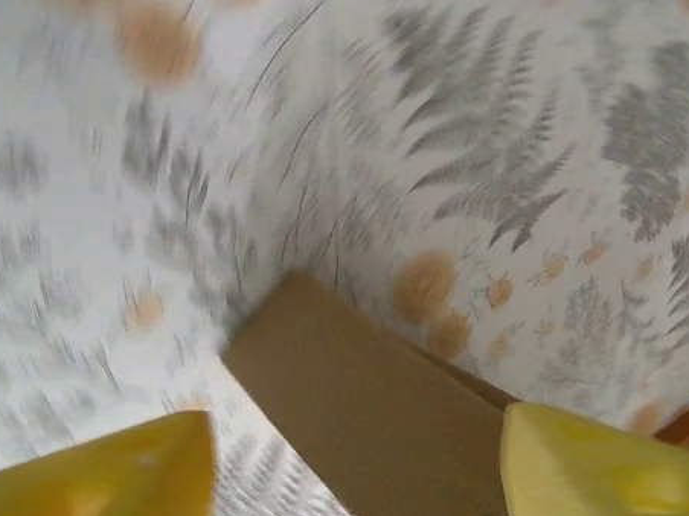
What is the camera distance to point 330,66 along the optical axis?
241mm

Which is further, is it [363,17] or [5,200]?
[363,17]

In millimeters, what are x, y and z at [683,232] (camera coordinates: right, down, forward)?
(241, -18, 416)

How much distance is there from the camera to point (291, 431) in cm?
21.7

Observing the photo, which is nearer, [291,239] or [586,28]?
[291,239]

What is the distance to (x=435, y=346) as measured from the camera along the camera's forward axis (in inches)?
13.11

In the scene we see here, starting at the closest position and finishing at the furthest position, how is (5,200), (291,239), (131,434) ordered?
(131,434), (5,200), (291,239)

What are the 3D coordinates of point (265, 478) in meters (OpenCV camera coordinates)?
(-0.040, 0.111, 0.307)

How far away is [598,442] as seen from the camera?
7.9 cm

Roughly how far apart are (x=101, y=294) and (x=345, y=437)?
0.11m

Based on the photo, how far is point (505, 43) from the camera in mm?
280

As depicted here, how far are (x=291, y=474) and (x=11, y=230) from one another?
0.610 ft

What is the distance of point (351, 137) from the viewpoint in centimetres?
25.8

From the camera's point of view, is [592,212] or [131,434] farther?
[592,212]

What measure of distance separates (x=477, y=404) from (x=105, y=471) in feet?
0.41

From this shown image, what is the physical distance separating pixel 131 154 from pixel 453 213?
16.1 centimetres

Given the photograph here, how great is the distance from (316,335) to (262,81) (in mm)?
102

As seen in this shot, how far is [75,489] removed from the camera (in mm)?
75

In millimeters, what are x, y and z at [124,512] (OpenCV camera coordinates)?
(-25, 29, 68)

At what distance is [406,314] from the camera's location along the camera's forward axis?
1.026 feet

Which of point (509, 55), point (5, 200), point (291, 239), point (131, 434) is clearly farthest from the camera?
point (509, 55)

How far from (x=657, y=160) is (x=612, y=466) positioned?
352 millimetres

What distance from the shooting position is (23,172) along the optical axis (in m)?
0.20
